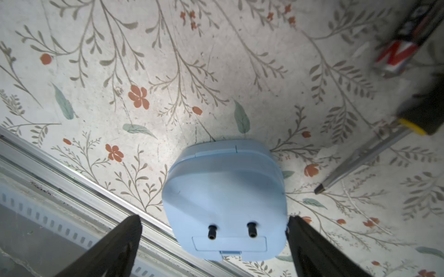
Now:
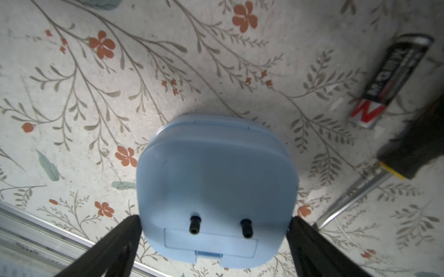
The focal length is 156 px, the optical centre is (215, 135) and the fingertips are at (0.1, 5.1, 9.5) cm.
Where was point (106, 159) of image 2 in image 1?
[119, 99]
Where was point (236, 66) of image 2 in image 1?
out of view
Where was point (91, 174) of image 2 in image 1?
[104, 115]
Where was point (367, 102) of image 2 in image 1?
[396, 43]
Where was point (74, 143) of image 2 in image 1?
[89, 79]
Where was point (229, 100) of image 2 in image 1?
[248, 38]
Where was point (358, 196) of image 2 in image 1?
[369, 156]
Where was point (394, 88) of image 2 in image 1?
[430, 24]
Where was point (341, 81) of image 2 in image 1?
[371, 21]
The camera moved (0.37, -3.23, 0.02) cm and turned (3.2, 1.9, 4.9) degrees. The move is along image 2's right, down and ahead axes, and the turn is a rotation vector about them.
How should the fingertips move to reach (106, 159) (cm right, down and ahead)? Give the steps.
Match in image 1: (119, 99)
Lens distortion: small, but non-square pixels can throw off triangulation
Depth ~ 12.7 cm
Right of the camera ~ -8.9 cm
Down from the camera ~ 1.8 cm
Offset = (right, down, depth) - fingertips = (-8.9, 1.8, 12.7) - (0.1, 5.1, 9.5) = (-9.0, -3.3, 3.2) cm
Between the fingers? no
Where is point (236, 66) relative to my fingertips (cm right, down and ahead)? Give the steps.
Match in image 1: out of view, so can't triangulate
Depth ~ 9.7 cm
Right of the camera ~ 1.3 cm
Down from the camera ~ -4.0 cm
Offset = (right, down, depth) - fingertips = (1.3, -4.0, 9.7) - (0.1, 5.1, 9.5) = (1.2, -9.1, 0.2) cm
Between the fingers? no
